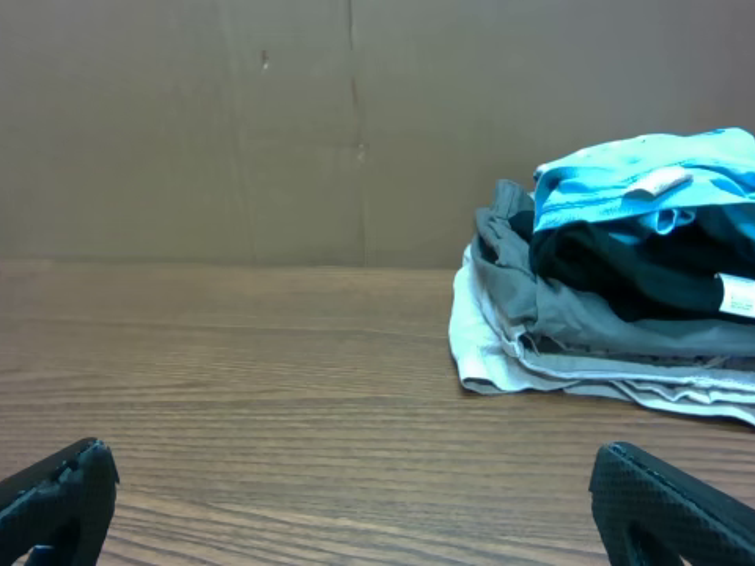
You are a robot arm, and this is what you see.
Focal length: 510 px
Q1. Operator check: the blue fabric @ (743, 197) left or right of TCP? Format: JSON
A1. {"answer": "right"}

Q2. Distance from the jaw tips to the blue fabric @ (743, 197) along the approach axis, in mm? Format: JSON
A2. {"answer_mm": 275}

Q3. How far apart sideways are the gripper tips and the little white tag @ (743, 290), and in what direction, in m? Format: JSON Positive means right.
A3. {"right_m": 0.280}

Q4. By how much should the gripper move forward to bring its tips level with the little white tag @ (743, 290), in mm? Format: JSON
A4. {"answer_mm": 259}

